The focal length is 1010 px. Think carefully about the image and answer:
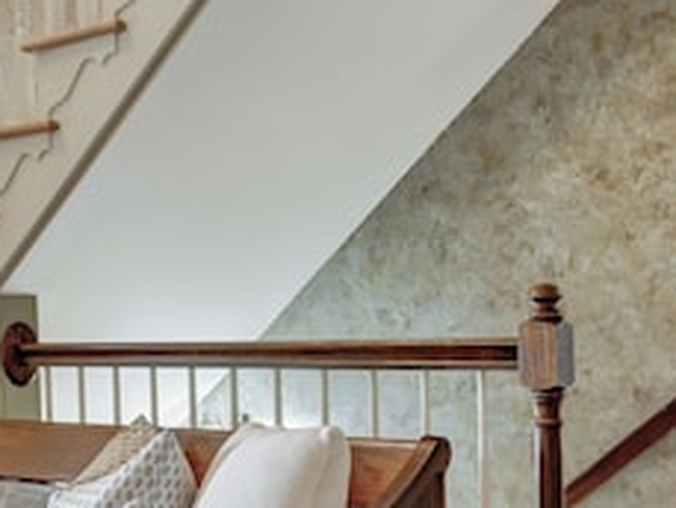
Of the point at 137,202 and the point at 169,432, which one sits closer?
the point at 169,432

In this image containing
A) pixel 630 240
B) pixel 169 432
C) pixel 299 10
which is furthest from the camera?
pixel 630 240

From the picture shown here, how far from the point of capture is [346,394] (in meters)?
3.51

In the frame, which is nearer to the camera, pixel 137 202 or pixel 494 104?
pixel 137 202

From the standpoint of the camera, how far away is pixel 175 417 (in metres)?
3.65

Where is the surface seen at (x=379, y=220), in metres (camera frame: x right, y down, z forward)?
(0.14, -0.11, 3.34)

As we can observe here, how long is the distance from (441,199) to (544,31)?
607 mm

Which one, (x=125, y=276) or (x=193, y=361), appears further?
(x=125, y=276)

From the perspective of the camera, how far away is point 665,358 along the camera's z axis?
2698 millimetres

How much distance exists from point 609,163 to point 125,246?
135cm

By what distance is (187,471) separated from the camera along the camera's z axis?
6.19 feet

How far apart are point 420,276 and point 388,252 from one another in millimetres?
147

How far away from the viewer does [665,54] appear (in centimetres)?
270

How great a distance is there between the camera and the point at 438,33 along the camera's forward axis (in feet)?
9.04

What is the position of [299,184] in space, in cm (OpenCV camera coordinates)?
(-10, -20, 298)

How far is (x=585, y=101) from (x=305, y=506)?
5.58 feet

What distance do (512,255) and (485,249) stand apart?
0.32ft

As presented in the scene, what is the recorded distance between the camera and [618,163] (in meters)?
2.80

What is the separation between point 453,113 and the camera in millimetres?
3126

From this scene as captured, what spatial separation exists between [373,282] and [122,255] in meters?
0.93

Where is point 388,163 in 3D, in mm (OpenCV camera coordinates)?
(164, -279, 3182)

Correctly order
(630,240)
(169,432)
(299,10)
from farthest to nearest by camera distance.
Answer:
1. (630,240)
2. (299,10)
3. (169,432)

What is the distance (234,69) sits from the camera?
7.86ft
